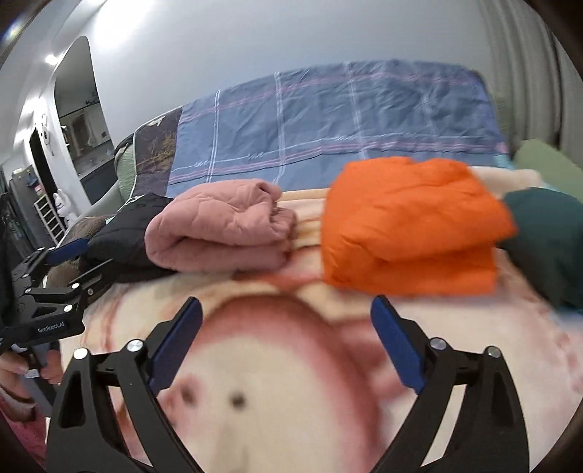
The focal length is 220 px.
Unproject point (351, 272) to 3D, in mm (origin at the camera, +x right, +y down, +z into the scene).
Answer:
(64, 35, 220)

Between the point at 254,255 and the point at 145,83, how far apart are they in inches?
61.56

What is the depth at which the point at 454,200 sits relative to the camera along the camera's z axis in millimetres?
184

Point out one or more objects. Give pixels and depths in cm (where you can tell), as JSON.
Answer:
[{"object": "cream blanket", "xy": [277, 418], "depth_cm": 14.1}, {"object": "black padded garment", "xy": [124, 240], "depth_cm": 31.9}, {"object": "pink quilted garment", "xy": [222, 229], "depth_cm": 28.8}, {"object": "orange puffer jacket", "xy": [412, 222], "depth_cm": 19.6}, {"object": "dark teal garment", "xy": [547, 237]}]

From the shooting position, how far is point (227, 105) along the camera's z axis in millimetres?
899

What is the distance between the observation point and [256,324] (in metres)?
0.229

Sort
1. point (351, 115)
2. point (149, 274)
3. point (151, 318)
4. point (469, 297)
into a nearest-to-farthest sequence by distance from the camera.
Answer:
point (469, 297) → point (151, 318) → point (149, 274) → point (351, 115)

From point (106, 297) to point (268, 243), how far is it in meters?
0.357

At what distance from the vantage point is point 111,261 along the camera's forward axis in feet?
0.996

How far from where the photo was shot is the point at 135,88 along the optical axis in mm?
1031

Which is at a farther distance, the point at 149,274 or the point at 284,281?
the point at 149,274

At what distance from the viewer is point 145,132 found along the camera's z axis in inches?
41.43

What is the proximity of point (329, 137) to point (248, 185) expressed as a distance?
1.945 ft

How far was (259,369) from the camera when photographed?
0.606 feet

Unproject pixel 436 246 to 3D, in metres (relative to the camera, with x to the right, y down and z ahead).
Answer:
(0.144, 0.008, 0.186)

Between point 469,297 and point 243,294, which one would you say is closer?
point 469,297

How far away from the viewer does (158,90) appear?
101.3cm

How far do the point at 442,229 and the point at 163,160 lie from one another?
4.171ft
